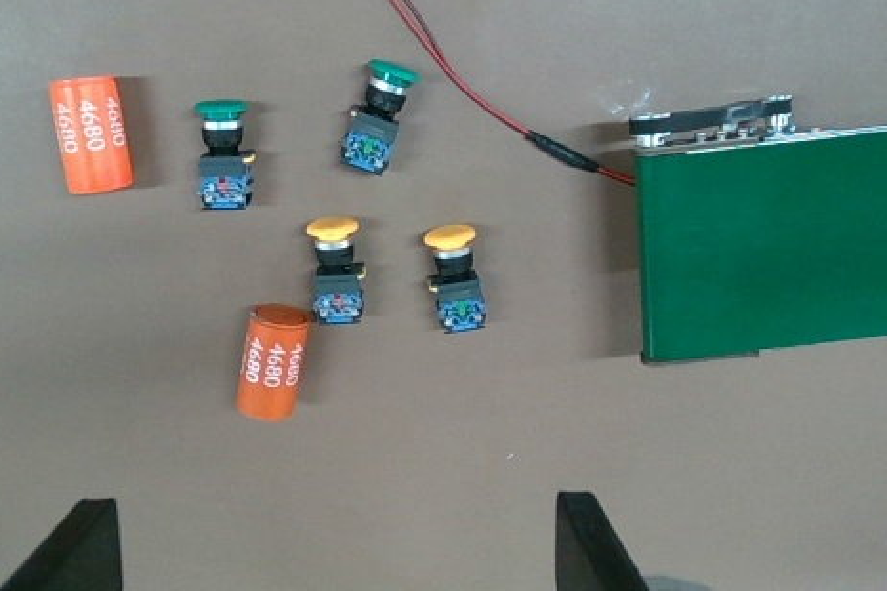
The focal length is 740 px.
**Question:** Toward the yellow-capped button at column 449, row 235: must the orange cylinder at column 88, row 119 shift left or right in the frame?
**Answer:** right

**Question:** Is the yellow-capped button down or up from the orange cylinder, going by the image?
**Answer:** down

